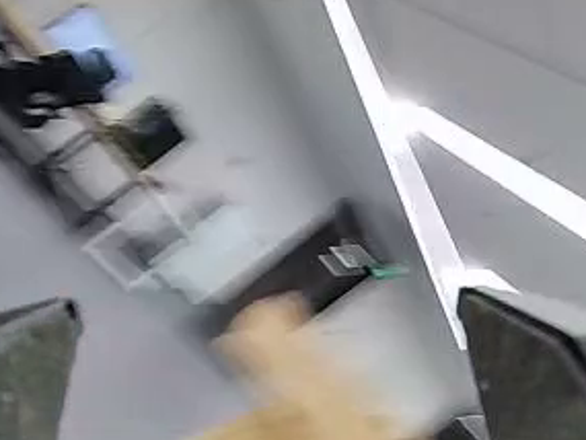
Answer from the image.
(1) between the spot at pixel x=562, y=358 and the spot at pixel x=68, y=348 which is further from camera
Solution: spot at pixel x=68, y=348
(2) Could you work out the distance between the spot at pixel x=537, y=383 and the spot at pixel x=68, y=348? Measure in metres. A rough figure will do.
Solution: 0.06
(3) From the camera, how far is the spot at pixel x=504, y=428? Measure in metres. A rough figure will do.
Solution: 0.08
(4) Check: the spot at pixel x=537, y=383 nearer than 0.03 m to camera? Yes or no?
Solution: no
